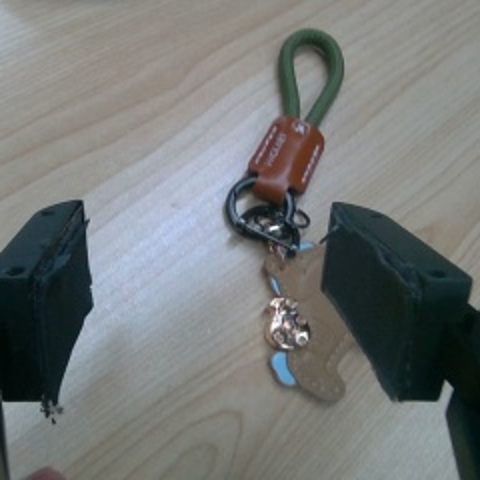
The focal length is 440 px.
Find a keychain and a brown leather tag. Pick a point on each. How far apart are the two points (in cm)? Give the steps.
Keychain: pixel (309, 335), depth ≈ 16.1 cm
Brown leather tag: pixel (285, 161), depth ≈ 17.9 cm
Gap across the image ≈ 6.8 cm
Depth gap = 17.9 - 16.1 = 1.8 cm
Total distance = sqrt(gap across the image^2 + depth gap^2) = sqrt(6.8^2 + 1.8^2) = 7.0 cm
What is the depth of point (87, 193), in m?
0.176
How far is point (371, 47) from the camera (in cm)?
22.8
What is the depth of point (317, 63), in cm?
22.0
